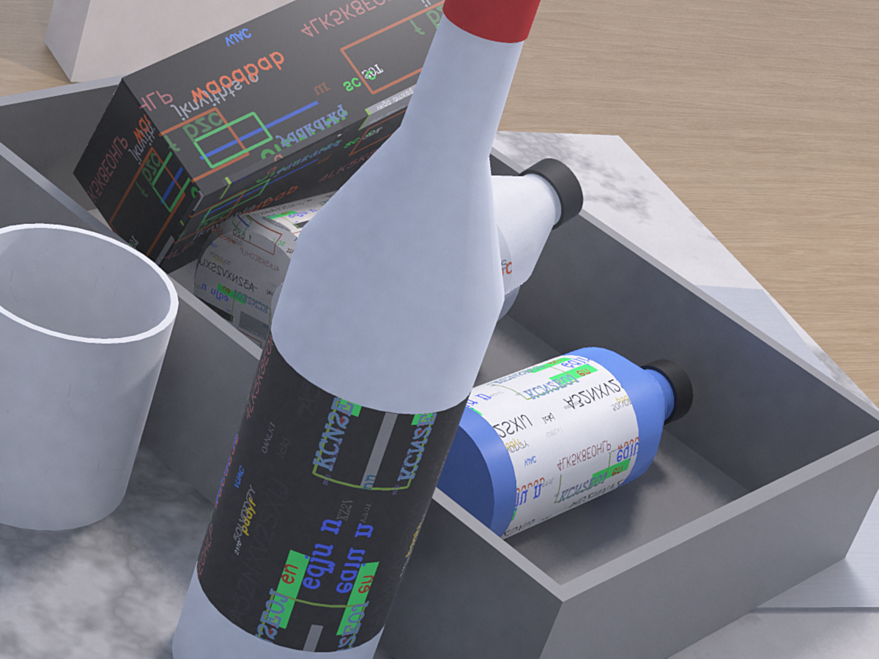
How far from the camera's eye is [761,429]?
1107 millimetres

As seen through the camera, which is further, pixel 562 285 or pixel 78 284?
pixel 562 285

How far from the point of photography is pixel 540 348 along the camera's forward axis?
117.6cm

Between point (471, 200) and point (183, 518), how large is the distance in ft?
0.828

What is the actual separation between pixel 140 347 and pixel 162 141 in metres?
0.122

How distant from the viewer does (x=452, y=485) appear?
3.205ft

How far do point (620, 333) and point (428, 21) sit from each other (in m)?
0.186

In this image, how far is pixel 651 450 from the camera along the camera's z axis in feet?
3.449

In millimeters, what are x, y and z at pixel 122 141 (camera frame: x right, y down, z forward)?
(-139, -82, 1023)

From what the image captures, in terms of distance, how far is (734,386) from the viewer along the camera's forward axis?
3.648 feet

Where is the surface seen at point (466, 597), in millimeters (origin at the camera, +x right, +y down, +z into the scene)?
(11, 104, 903)

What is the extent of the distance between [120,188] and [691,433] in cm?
30.2

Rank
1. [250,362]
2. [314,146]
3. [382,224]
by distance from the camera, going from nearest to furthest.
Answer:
[382,224]
[250,362]
[314,146]

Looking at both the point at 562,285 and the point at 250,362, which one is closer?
the point at 250,362

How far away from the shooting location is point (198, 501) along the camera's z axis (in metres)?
0.990

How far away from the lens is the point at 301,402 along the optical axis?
815mm

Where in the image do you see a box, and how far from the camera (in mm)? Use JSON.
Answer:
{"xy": [253, 119], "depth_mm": 1018}

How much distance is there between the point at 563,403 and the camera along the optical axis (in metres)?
1.010
